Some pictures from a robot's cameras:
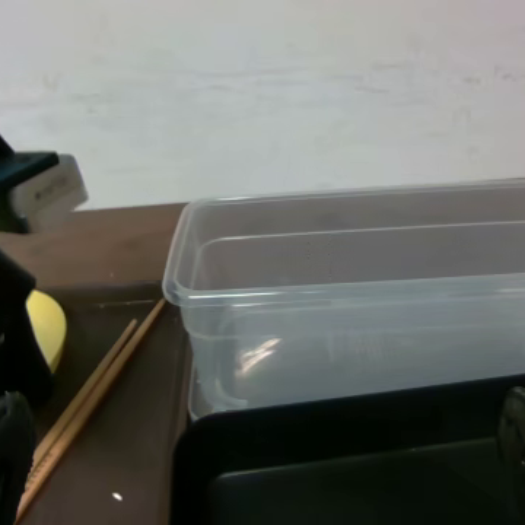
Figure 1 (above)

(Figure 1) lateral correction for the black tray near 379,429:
right
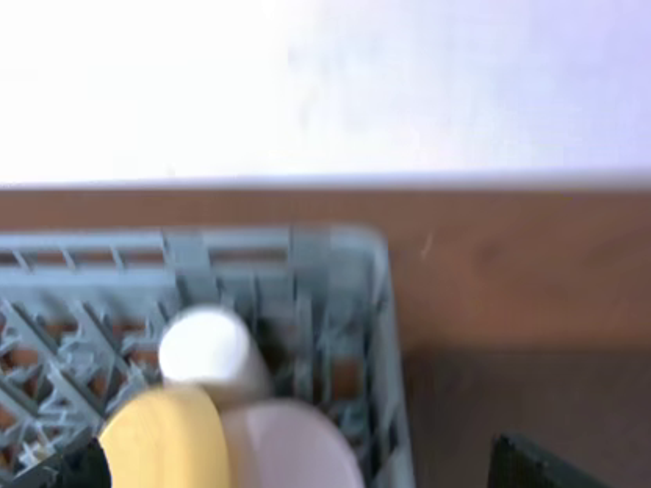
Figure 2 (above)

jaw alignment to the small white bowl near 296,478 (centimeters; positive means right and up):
(+0, -15)
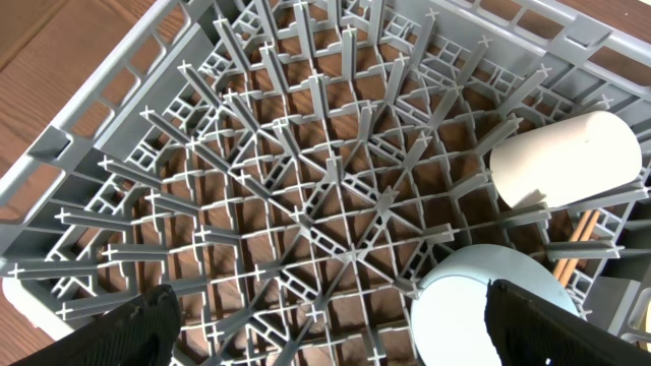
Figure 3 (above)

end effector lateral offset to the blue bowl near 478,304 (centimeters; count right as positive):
+4
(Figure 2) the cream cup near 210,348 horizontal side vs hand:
left
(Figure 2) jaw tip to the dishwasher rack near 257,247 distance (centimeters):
30
